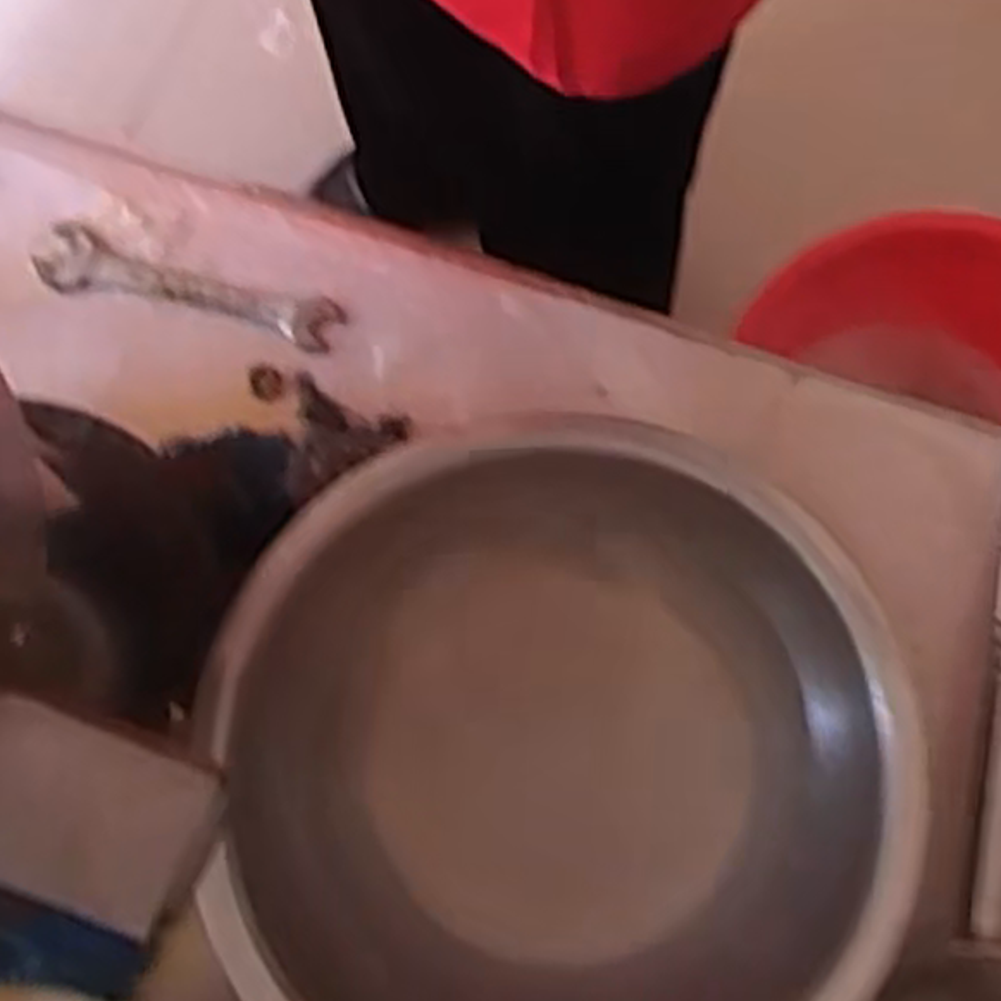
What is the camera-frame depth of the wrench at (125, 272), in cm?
67.2
